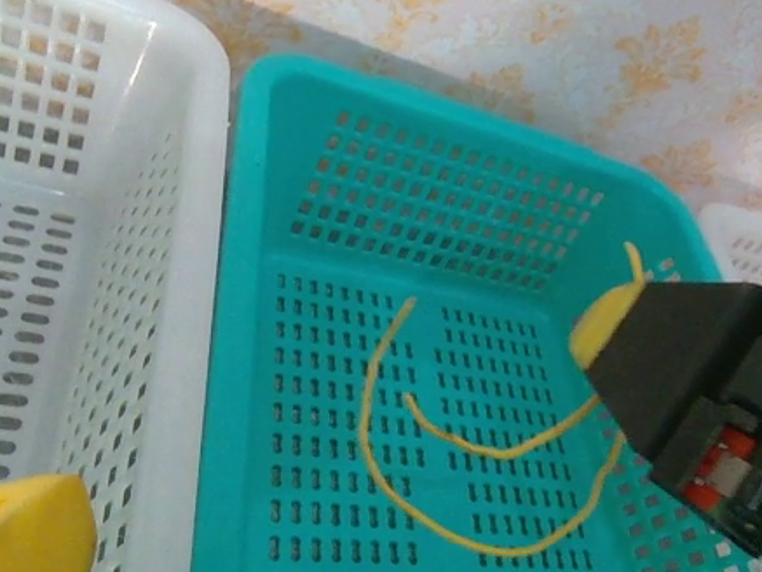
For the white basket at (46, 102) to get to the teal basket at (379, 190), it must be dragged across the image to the right.
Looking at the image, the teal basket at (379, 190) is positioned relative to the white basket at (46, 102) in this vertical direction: down.
